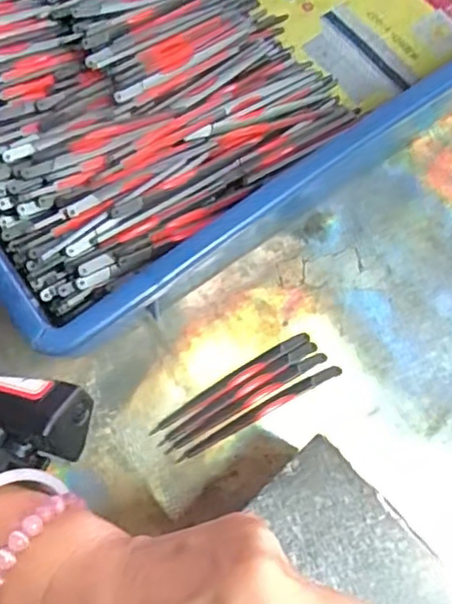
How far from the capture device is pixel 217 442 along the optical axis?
1.142 feet

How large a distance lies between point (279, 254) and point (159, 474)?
15.6cm

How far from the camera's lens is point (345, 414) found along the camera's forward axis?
35.6 centimetres

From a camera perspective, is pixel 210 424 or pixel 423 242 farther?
pixel 423 242

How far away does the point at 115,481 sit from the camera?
1.117 ft

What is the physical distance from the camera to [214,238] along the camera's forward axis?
316 mm

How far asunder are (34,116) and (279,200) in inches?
6.30

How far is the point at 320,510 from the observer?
0.921 feet

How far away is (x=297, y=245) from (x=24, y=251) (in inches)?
6.60

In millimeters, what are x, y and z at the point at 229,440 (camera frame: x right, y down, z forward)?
(1, 80, 349)

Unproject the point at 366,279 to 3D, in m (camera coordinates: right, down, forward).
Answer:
(0.086, -0.013, 0.386)

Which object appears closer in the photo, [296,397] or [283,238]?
[296,397]

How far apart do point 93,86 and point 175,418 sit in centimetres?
21.0

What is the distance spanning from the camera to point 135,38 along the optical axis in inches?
15.51

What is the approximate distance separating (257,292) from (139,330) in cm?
7.7

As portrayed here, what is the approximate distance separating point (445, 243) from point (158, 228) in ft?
0.604

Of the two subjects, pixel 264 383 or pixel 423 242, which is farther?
pixel 423 242

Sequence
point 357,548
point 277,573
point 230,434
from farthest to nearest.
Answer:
point 230,434 > point 357,548 > point 277,573

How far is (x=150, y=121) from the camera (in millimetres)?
382

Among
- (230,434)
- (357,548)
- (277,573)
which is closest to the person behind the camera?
(277,573)

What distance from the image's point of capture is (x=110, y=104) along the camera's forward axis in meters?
0.381

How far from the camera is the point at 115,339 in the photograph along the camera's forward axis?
1.216 ft

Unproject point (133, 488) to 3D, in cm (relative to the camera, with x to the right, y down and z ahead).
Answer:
(-5.3, 10.6, 34.0)
